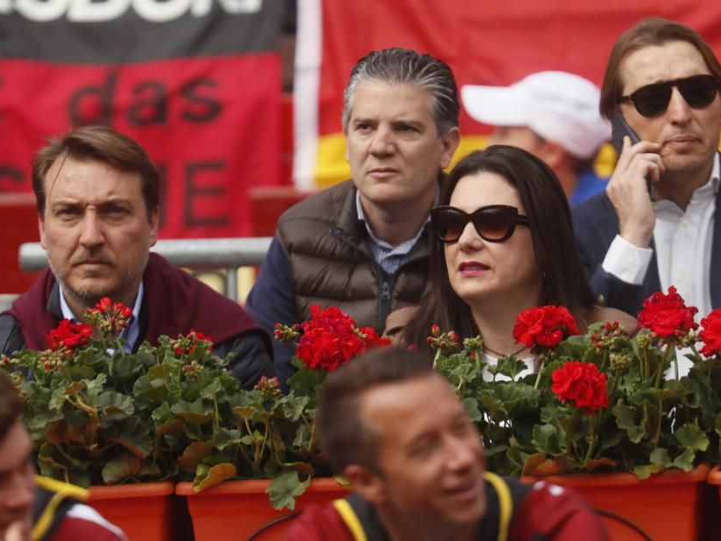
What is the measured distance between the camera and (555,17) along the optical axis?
54.4ft

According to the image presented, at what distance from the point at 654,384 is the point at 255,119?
9419mm

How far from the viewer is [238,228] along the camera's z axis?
695 inches

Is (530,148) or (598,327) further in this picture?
(530,148)

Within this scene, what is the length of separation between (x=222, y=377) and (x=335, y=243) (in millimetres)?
2570

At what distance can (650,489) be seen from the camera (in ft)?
27.0

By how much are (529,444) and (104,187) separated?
7.78 ft

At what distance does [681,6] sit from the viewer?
1618cm

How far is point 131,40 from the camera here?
17.9 m

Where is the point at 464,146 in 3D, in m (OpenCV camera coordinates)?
(0.48, -0.58, 16.30)

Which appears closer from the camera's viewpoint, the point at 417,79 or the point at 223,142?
the point at 417,79

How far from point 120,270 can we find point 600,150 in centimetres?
608

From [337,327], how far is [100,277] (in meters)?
1.61

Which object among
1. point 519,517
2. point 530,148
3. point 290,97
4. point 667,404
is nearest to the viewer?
point 519,517

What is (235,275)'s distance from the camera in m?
12.6

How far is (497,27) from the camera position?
16.7 metres

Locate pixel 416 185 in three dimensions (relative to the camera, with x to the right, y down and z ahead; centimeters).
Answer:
(17, -27, 1103)

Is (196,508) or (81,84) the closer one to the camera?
(196,508)

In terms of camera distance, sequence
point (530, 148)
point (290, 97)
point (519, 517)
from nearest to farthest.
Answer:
point (519, 517) → point (530, 148) → point (290, 97)

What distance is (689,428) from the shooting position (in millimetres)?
8248

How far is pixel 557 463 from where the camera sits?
8207 mm

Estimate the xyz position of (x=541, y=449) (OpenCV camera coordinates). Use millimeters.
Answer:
(423, 418, 8207)

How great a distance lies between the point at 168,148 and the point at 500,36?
6.70 ft
